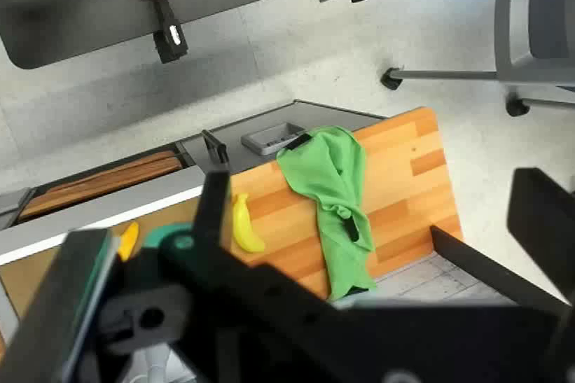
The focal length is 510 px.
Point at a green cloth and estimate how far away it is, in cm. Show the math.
Position in the image: (322, 166)
Edge pixels: (311, 130), (371, 287)
Size in the image = sqrt((371 - 311)^2 + (287 - 130)^2) = 168 px
Real size ≈ 26.4 cm
Depth = focal length * real size / size in the image = 510 * 26.4 / 168 = 80.1 cm
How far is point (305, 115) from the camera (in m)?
1.134
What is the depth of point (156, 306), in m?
0.104
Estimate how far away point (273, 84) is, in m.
1.372
